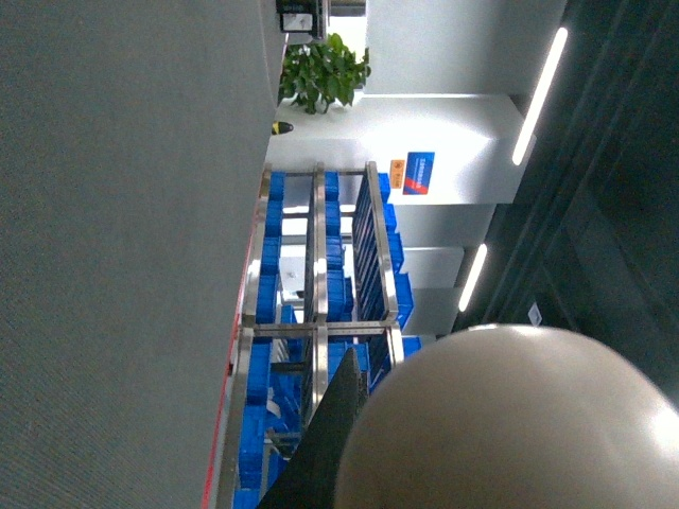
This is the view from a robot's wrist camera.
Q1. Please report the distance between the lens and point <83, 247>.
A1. 0.280 meters

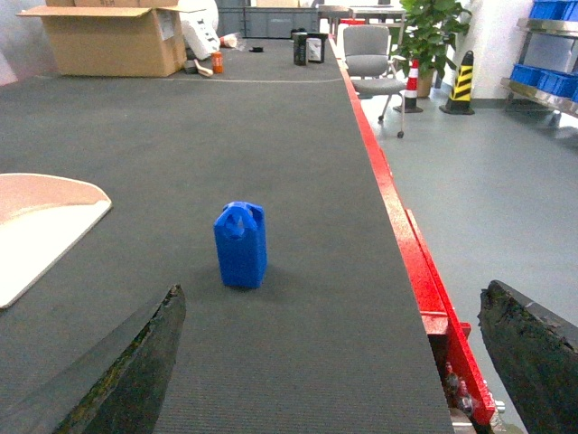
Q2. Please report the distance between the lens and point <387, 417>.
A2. 0.283 meters

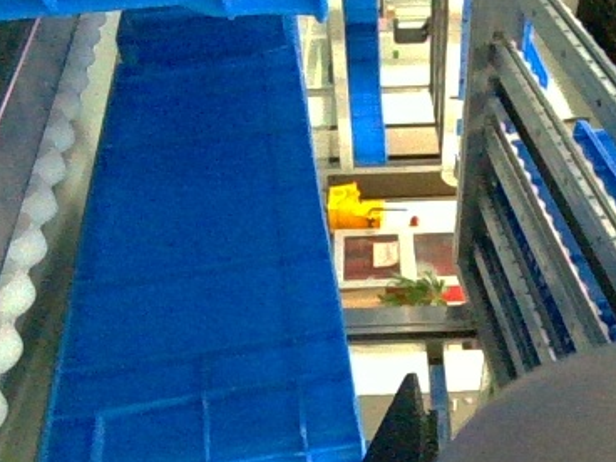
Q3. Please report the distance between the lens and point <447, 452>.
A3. 0.079 meters

